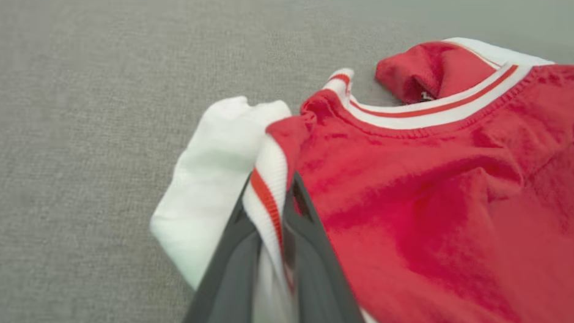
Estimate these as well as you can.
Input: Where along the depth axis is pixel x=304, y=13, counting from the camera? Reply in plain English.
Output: The z-distance from the camera to pixel x=304, y=13 is 32.0 cm.
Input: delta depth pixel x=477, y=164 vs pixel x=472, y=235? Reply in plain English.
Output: Subtracting the depth of pixel x=472, y=235 from that of pixel x=477, y=164 gives 2.6 cm.
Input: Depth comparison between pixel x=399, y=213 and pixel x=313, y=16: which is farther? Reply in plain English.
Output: Of pixel x=399, y=213 and pixel x=313, y=16, the camera is farther from pixel x=313, y=16.
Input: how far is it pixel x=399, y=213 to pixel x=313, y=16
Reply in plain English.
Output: The distance from pixel x=399, y=213 to pixel x=313, y=16 is 24.3 cm.
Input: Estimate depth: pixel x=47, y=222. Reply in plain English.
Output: Judging by eye, pixel x=47, y=222 is 13.8 cm from the camera.
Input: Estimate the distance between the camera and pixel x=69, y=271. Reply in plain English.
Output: Along the camera's viewing axis, pixel x=69, y=271 is 12.9 cm out.
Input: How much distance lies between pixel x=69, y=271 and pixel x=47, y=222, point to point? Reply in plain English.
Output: The distance of pixel x=69, y=271 from pixel x=47, y=222 is about 2.9 cm.
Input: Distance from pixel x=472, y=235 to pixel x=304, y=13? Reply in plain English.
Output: The distance from pixel x=304, y=13 to pixel x=472, y=235 is 27.0 cm.
